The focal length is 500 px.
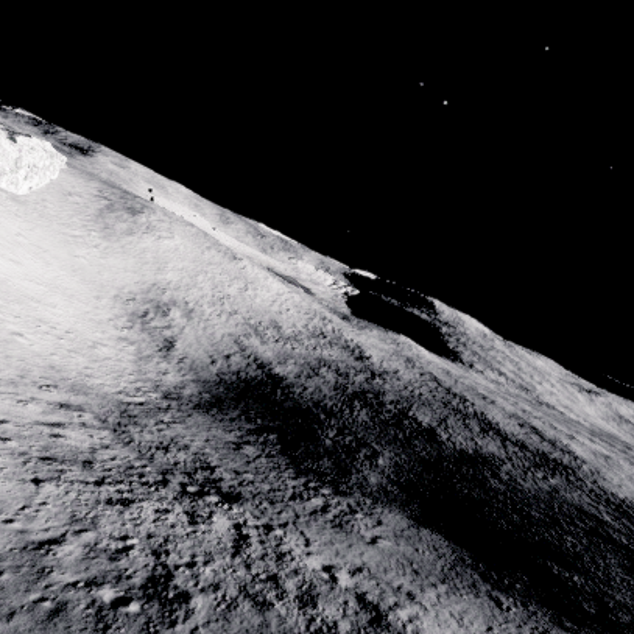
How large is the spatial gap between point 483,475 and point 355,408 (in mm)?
21140

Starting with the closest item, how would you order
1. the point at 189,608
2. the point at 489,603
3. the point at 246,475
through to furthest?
1. the point at 189,608
2. the point at 489,603
3. the point at 246,475

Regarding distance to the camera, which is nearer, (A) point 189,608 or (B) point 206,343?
(A) point 189,608

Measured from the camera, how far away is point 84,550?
1661cm

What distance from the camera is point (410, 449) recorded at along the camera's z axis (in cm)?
5772

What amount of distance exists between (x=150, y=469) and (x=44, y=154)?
64988mm

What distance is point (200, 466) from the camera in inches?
1362

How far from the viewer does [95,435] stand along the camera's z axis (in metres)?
32.5

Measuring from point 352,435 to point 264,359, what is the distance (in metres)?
24.2

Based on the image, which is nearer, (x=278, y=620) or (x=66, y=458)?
(x=278, y=620)

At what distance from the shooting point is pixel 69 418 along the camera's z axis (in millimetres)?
33901

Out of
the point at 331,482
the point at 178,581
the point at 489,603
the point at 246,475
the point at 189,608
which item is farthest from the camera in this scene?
the point at 331,482

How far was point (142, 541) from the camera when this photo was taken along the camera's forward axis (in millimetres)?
18959

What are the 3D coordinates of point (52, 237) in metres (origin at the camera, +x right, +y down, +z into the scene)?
(-34.76, -9.83, 74.27)

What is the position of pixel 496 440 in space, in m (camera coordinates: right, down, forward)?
(28.53, 19.79, 74.16)

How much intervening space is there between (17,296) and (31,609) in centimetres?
4762

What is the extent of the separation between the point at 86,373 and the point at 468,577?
38270mm

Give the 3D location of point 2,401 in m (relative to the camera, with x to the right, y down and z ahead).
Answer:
(-17.69, 5.14, 30.93)

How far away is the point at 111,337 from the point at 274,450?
1097 inches

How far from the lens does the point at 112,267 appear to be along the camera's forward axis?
7958cm

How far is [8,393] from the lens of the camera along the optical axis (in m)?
33.1

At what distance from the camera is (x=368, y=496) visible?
1606 inches
